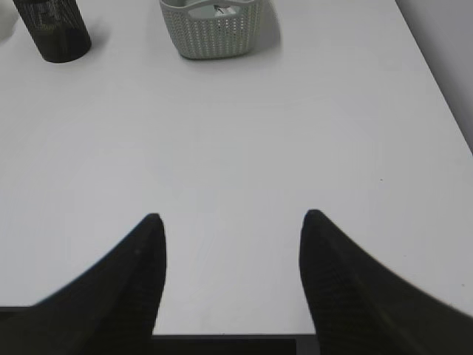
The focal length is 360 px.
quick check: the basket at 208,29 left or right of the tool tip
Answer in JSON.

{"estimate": "left"}

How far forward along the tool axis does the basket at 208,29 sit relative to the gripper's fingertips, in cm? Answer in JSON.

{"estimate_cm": 42.3}

